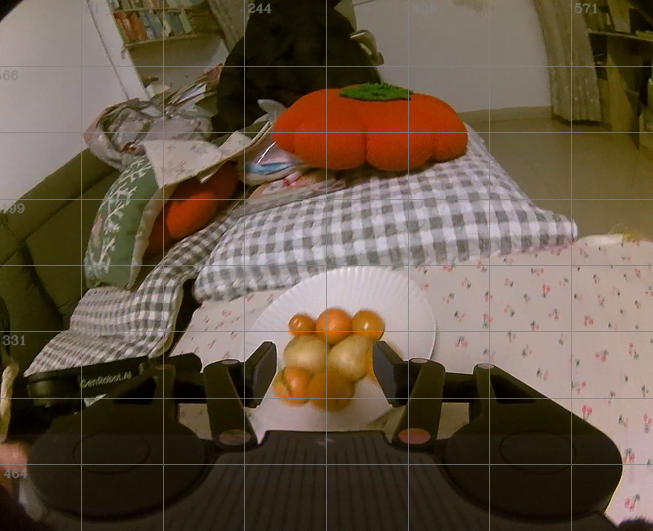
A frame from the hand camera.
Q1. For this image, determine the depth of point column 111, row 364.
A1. Its depth is about 6 inches.

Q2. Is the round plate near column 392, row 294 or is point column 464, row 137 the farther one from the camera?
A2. It would be point column 464, row 137.

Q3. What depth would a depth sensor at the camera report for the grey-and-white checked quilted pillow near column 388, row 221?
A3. Close to 16 inches.

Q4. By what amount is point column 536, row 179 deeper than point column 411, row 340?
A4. Depth difference is 33 inches.

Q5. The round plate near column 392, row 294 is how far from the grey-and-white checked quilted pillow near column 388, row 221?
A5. Close to 5 inches.

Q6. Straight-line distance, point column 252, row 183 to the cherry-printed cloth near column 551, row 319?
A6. roughly 25 inches

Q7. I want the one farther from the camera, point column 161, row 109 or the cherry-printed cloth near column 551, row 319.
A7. Point column 161, row 109 is more distant.

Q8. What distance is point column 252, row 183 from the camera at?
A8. It's 26 inches away.

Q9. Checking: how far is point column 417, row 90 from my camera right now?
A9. It's roughly 71 inches from the lens.

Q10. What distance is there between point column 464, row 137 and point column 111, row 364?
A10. I'd say 22 inches.

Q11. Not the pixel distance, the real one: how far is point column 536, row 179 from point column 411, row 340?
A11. I'd say 53 inches.

